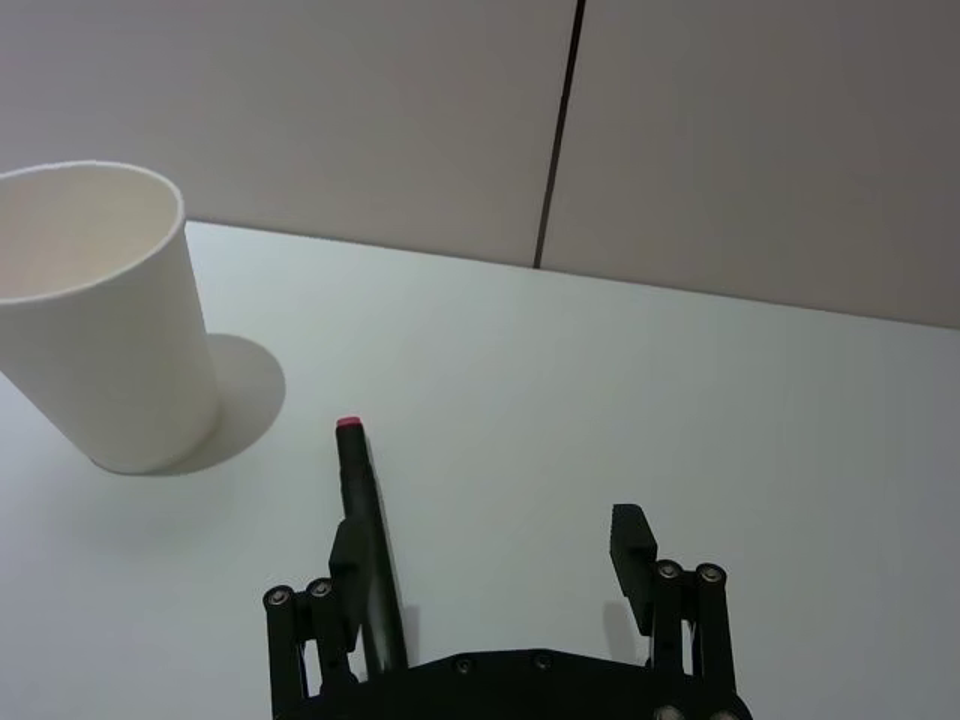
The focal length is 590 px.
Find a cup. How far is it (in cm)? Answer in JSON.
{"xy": [105, 351], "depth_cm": 20.2}
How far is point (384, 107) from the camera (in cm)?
32.0
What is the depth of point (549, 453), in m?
0.283
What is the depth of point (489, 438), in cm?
28.8
